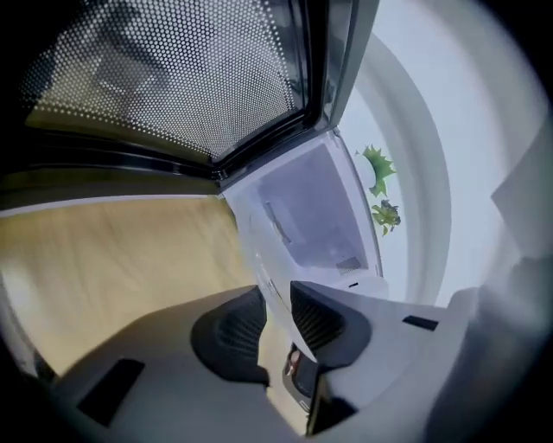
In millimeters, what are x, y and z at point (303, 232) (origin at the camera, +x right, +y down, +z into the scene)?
(93, 37, 445)

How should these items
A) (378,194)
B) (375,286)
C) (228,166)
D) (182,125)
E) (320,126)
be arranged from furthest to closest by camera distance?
(378,194)
(375,286)
(228,166)
(320,126)
(182,125)

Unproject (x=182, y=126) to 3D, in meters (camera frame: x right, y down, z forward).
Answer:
(-0.081, -0.082, 0.083)

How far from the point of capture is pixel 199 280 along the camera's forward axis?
0.151m

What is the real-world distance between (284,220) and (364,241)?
0.836ft

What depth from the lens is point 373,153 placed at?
1.042 ft

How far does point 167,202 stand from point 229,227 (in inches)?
4.83

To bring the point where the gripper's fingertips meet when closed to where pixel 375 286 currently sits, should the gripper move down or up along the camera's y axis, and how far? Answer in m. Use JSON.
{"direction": "down", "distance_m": 0.097}

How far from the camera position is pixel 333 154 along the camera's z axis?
0.196 m

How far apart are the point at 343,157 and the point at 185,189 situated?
0.251 metres

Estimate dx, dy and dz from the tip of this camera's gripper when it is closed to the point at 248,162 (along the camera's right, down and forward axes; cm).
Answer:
(-4.8, -13.7, 6.3)

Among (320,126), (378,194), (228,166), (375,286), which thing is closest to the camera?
(320,126)

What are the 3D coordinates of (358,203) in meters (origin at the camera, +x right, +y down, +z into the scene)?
(0.148, -0.032, 0.213)

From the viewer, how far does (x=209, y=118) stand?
0.092 meters

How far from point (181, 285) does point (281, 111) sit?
23.2cm

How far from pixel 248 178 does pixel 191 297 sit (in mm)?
202

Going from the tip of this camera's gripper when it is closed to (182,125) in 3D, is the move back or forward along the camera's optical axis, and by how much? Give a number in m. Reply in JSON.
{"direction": "back", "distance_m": 0.028}

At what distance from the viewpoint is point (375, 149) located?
12.45 inches

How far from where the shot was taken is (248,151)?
0.537 ft

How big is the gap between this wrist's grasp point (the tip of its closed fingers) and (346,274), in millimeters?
242

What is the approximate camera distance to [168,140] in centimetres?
8.6

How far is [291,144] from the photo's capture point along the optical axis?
177 millimetres

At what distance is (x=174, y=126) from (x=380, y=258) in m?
0.385

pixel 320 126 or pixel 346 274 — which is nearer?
pixel 320 126

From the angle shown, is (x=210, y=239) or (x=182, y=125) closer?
(x=182, y=125)

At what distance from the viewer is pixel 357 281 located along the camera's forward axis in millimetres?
264
